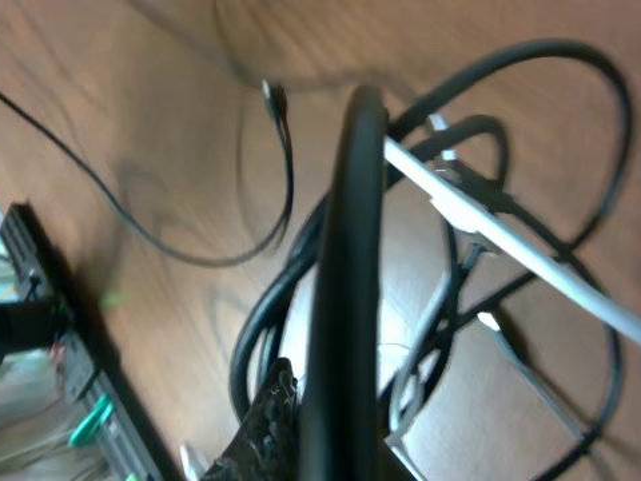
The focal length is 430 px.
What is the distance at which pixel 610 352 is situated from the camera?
0.269m

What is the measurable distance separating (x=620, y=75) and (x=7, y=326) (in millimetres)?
591

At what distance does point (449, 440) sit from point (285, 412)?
0.936ft

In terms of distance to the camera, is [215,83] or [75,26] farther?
[75,26]

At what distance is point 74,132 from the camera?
0.557m

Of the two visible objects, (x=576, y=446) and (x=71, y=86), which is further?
(x=71, y=86)

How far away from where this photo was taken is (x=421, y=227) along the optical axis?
0.328 m

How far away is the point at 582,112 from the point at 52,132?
24.56 inches

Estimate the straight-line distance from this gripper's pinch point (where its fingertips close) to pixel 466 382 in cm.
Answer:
24.8

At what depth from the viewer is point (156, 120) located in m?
0.476

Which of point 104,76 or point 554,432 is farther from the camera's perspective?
point 104,76

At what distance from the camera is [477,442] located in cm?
30.4

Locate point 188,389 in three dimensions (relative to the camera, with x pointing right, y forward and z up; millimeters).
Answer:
(-136, 438, -153)

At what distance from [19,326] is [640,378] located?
562 mm

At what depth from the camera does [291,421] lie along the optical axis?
0.068 m

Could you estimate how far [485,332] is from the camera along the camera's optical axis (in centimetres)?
30.4

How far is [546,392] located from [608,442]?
0.133 feet

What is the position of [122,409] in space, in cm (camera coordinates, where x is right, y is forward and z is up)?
(-21.6, 46.0, -18.4)

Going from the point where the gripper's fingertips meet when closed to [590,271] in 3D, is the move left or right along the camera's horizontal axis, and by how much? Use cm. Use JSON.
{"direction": "right", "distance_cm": 17.2}

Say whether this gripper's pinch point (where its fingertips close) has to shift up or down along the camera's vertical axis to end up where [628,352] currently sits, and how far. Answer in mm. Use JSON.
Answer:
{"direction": "down", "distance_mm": 32}

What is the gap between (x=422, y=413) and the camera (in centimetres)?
32.3

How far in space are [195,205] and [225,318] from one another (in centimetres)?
12.0

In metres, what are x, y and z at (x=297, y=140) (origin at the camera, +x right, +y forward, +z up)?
(-0.021, 0.384, 0.088)

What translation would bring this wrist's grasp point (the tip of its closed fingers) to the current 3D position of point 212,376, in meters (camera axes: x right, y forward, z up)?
(-0.101, 0.328, -0.099)

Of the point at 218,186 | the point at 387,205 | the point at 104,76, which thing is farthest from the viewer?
the point at 104,76

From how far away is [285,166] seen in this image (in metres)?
0.389

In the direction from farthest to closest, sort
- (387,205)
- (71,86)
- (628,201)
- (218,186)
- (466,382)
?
(71,86) → (218,186) → (387,205) → (466,382) → (628,201)
